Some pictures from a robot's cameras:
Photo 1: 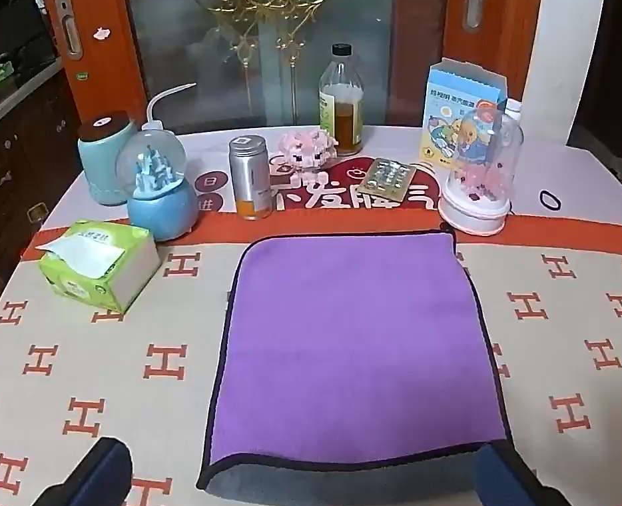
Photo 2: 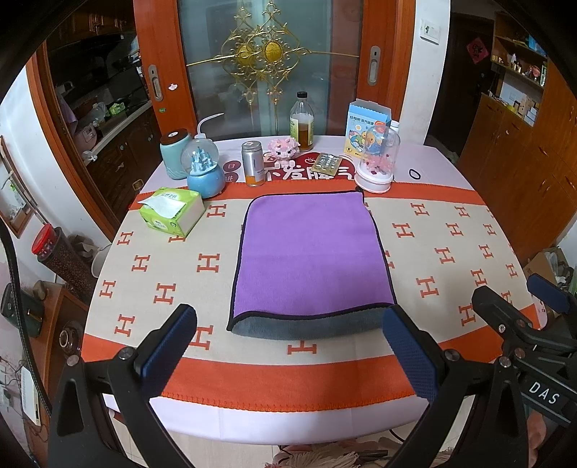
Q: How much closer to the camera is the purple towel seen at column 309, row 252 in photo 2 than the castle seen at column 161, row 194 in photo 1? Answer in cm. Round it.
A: 8
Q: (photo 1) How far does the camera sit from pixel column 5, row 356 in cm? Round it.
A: 41
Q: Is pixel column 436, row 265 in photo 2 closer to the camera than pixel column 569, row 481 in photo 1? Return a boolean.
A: False
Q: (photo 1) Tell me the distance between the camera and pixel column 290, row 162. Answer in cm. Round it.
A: 62
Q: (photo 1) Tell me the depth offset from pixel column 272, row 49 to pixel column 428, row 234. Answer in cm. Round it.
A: -22
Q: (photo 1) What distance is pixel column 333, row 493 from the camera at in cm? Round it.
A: 30
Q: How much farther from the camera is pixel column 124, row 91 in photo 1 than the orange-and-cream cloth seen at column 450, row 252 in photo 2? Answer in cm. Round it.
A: 33
